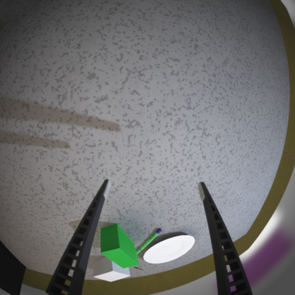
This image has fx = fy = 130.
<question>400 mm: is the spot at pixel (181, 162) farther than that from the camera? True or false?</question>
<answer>False</answer>
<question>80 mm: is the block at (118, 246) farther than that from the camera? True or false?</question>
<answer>True</answer>
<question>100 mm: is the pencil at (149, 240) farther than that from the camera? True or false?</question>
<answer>True</answer>
